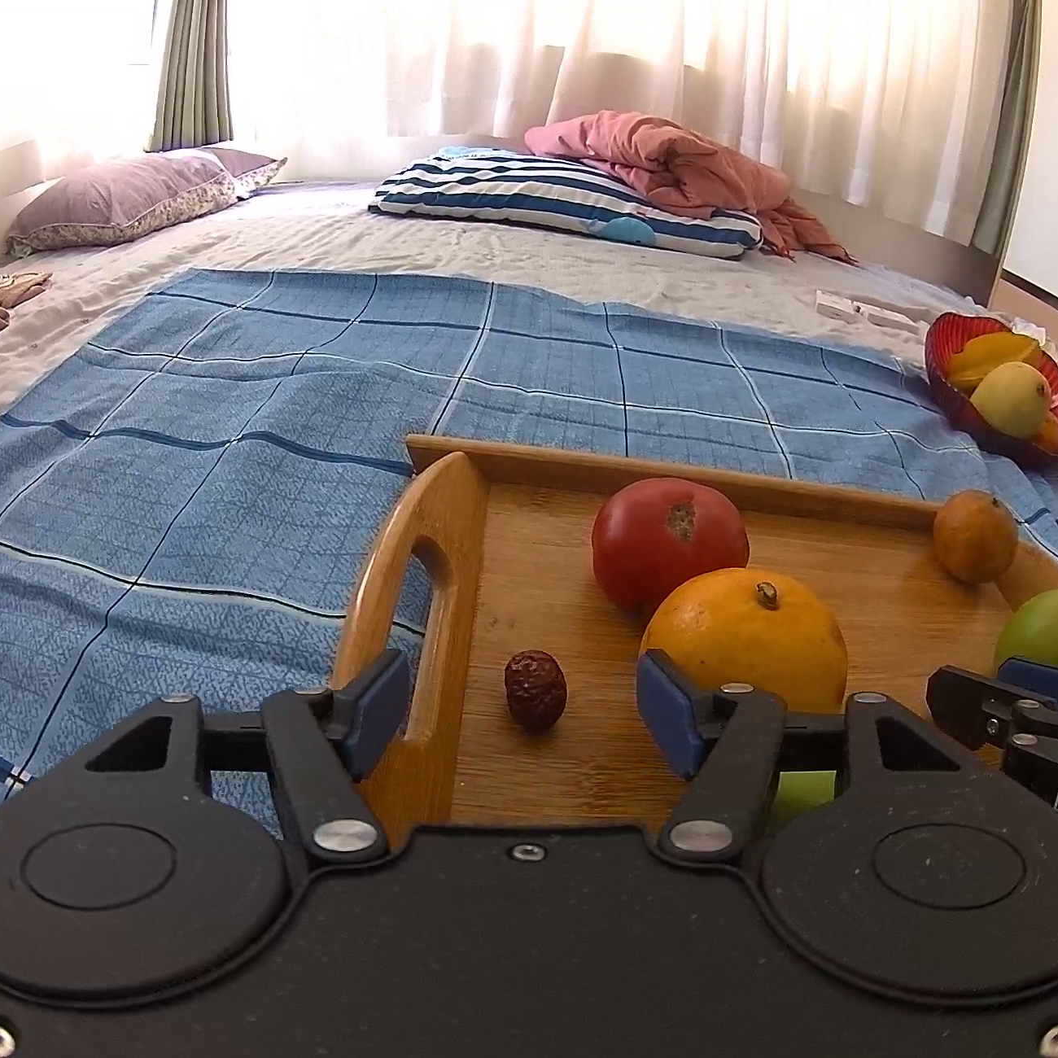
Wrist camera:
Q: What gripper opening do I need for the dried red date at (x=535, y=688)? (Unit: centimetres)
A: It's about 1.9cm across.
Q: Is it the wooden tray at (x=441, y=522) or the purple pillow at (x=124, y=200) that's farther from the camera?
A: The purple pillow is deeper.
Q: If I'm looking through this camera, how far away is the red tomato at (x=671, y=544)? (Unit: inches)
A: I'd estimate 8.3in.
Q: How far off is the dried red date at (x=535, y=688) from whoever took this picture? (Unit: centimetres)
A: It's about 17.9cm away.
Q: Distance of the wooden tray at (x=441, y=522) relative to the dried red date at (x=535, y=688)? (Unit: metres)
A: About 0.082m apart.
